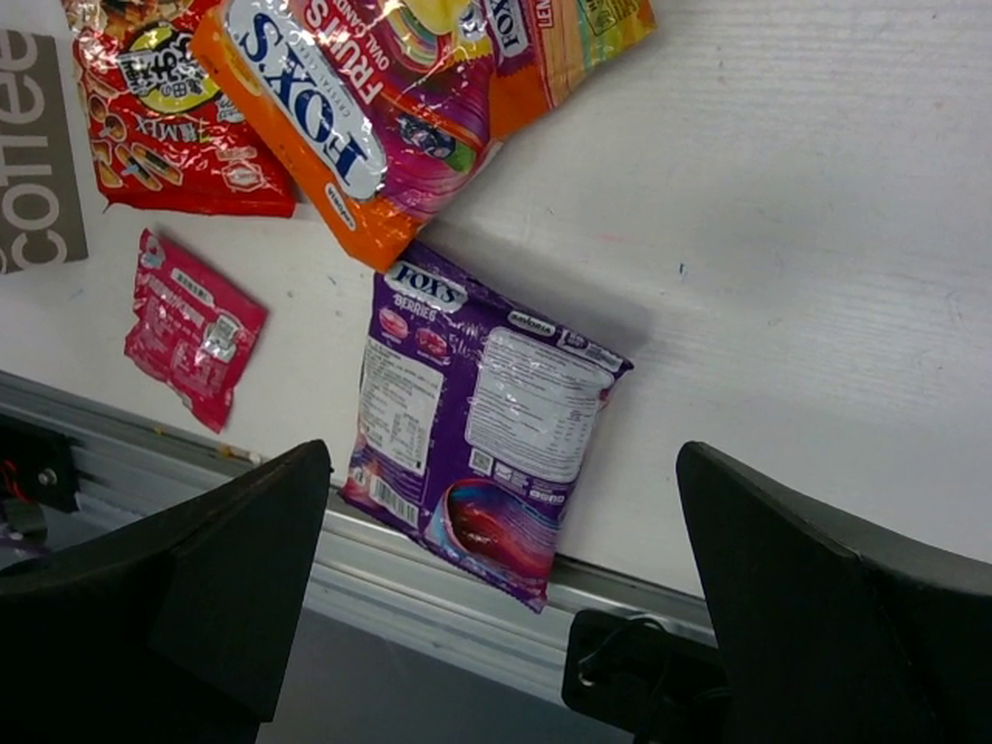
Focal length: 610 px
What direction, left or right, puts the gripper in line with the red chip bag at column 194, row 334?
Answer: The answer is left.
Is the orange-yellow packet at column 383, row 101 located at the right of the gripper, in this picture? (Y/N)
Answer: N
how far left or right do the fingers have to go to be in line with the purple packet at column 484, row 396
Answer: Roughly 10 mm left.
